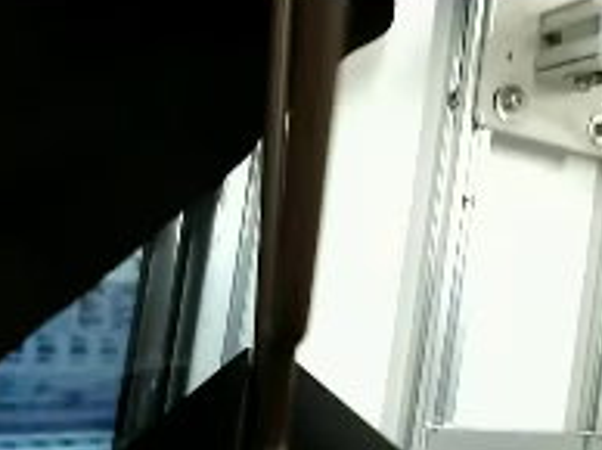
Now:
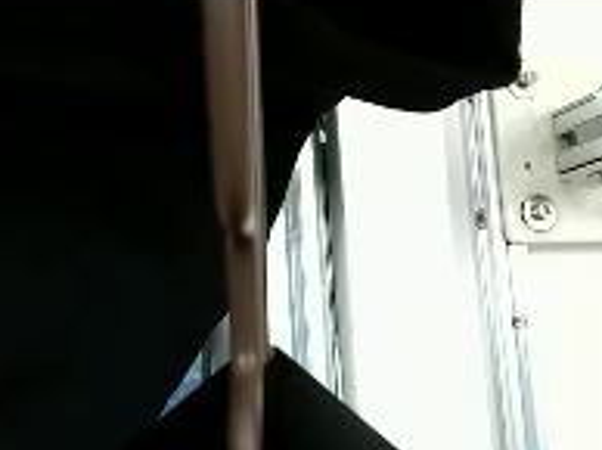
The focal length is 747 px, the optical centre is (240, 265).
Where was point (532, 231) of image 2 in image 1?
[499, 119]
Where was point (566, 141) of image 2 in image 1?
[548, 41]
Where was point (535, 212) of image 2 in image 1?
[506, 101]
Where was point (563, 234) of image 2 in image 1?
[527, 129]
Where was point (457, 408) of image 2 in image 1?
[394, 269]
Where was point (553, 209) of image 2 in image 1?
[523, 103]
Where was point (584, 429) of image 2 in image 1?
[498, 316]
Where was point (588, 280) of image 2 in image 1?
[532, 182]
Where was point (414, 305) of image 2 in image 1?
[376, 163]
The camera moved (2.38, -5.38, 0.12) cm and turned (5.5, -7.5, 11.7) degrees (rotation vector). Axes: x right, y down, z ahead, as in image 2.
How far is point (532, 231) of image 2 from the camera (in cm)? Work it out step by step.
Same point in image 1: (499, 119)
Lens distortion: small
Corrected for the turn = (499, 119) rotated by (-5.5, 7.5, -11.7) degrees = (578, 125)
Parallax in y = 125 - 231 = -106 px
Pixels from centre = 125 - 265 = -140 px
Depth = (focal length * move down - pixels from centre * move ahead) / parallax = (747 * (-5.38) - (-140) * 0.12) / (-106) = (-4018.86 - (-16.8)) / (-106) = -4002.06 / (-106) = 37.8 cm
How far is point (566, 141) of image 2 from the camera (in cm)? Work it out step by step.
Same point in image 1: (548, 41)
Lens distortion: small
Corrected for the turn = (548, 41) rotated by (-5.5, 7.5, -11.7) degrees = (610, 37)
Parallax in y = 37 - 141 = -104 px
Pixels from centre = 37 - 265 = -228 px
Depth = (focal length * move down - pixels from centre * move ahead) / parallax = (747 * (-5.38) - (-228) * 0.12) / (-104) = (-4018.86 - (-27.36)) / (-104) = -3991.5 / (-104) = 38.4 cm
